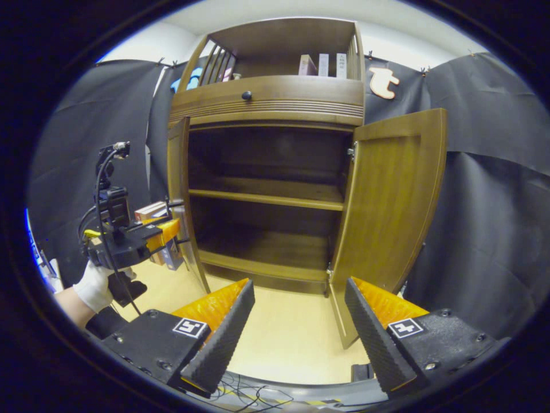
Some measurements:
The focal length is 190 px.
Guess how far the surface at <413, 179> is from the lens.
Estimated at 16.1 centimeters.
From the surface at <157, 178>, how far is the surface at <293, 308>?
Roughly 89.3 centimeters.
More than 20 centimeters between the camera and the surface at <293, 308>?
Yes.
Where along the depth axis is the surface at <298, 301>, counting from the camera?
Looks like 55.5 centimeters.
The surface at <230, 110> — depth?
It's 41.0 centimeters away.
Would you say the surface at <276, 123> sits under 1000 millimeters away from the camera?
Yes.
